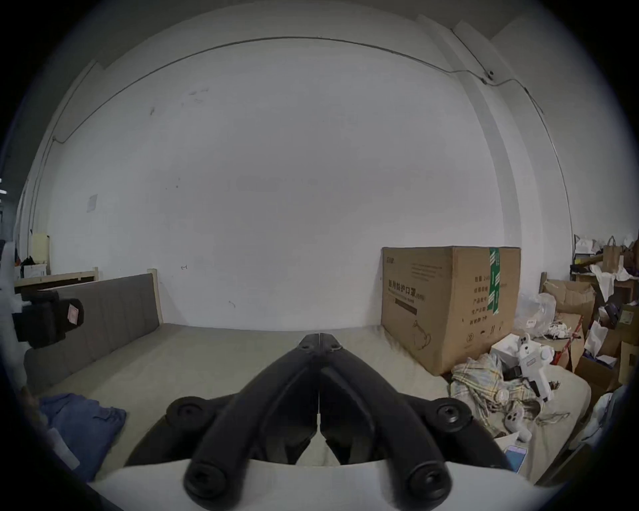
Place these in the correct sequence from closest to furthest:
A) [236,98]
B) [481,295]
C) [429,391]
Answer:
[429,391]
[481,295]
[236,98]

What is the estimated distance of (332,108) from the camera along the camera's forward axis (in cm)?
106.7

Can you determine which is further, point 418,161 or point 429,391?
point 418,161

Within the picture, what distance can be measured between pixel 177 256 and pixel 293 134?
1094 mm

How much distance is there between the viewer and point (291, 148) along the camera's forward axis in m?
1.055

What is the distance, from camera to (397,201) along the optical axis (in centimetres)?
111.9

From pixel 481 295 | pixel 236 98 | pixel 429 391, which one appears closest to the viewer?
pixel 429 391

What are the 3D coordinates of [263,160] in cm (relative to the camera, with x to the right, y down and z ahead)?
(-34.7, -59.3, 104.3)

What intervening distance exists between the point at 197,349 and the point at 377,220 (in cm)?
124.0

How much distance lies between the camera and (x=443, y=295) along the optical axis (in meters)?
0.567

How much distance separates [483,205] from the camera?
1.178m

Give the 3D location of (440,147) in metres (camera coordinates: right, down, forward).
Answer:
(0.954, -0.856, 1.132)

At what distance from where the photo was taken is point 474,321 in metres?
0.535

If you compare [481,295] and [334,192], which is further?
[334,192]

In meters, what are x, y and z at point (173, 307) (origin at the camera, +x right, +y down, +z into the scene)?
(-0.997, 0.353, 1.006)

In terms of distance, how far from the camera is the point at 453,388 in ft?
1.374

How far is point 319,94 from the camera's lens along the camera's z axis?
1.055m

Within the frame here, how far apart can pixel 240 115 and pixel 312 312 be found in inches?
56.22

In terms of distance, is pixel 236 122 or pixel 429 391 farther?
pixel 236 122

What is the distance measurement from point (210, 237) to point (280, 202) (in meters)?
0.481

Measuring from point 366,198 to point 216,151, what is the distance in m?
1.039

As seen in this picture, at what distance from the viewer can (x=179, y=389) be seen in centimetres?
42.4

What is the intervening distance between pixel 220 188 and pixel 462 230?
171.9 centimetres
